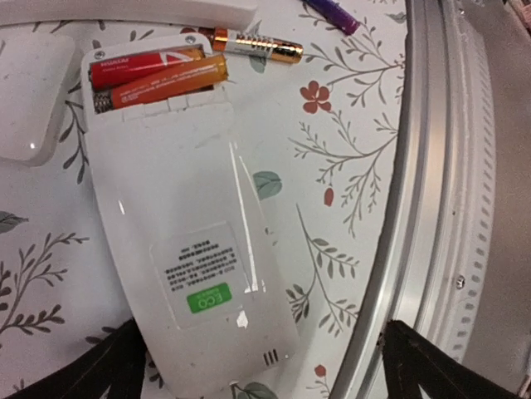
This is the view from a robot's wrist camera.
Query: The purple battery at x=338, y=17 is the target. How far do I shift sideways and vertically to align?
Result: right 4.2 cm / up 12.1 cm
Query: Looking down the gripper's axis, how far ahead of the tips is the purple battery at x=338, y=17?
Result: 10.4 cm
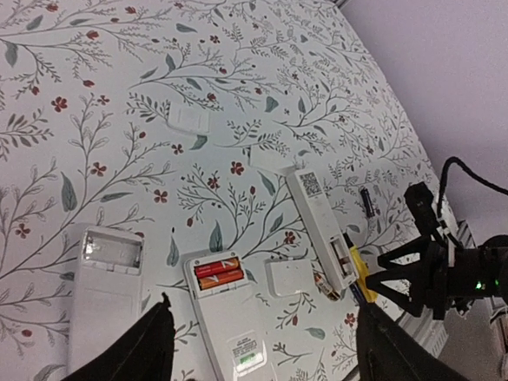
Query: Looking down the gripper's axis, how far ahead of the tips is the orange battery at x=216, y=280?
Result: 11.4 cm
